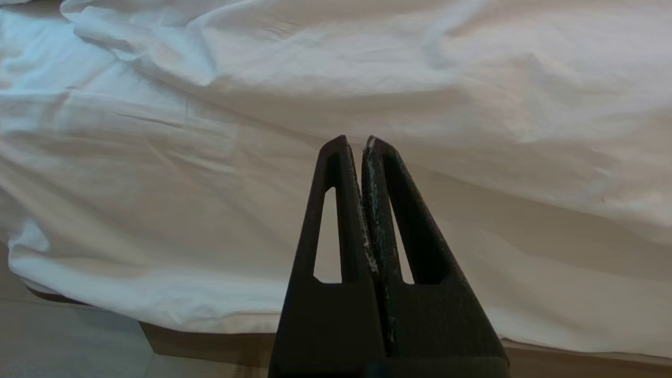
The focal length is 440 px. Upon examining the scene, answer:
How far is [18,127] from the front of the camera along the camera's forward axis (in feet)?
1.31

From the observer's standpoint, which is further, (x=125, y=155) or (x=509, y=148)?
(x=125, y=155)

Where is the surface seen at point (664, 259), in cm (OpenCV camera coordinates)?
(26.7, 5.7, 36.1)

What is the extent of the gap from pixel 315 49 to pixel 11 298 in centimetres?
84.0

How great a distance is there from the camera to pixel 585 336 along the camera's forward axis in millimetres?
429

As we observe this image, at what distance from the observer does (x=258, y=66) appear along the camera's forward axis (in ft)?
1.03

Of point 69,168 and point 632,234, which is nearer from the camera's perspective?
point 632,234

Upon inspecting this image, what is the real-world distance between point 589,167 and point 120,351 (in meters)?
0.77

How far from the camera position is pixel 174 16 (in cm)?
37.2

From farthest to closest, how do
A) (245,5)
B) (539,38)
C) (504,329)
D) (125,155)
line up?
(504,329) → (125,155) → (245,5) → (539,38)

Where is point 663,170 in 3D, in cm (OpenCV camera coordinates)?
(21.1, -1.2, 28.3)

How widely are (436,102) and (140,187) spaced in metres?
0.29

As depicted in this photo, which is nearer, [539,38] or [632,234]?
[539,38]

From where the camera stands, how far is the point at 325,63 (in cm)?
30.4

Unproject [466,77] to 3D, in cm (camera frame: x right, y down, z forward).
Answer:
(8.5, -7.3, 28.4)

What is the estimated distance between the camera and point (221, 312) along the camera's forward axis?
46.5 centimetres

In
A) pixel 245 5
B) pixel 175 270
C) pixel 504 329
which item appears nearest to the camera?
pixel 245 5

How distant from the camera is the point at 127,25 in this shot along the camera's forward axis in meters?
0.39

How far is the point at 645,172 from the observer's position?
0.930 feet

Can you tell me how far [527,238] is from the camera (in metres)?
0.38

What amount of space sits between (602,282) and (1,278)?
100.3cm

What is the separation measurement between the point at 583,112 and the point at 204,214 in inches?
13.08

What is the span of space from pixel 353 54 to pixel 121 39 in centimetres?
21.0
